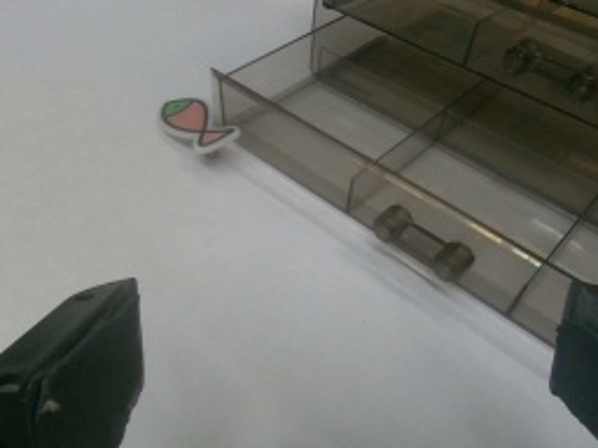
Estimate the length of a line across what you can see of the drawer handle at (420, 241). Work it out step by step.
True size: about 3.4 cm
Endpoints: (379, 216), (465, 269)
Apparent size = sqrt((465 - 379)^2 + (269 - 216)^2) = 101 px
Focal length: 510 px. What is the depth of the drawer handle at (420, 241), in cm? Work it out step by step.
Depth = focal length * true size / apparent size = 510 * 3.4 / 101 = 17.2 cm
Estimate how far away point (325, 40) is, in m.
0.25
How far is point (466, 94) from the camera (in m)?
0.22
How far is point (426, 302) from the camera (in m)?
0.18
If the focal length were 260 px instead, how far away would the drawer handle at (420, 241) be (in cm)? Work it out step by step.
Depth = focal length * true size / apparent size = 260 * 3.4 / 101 = 8.8 cm
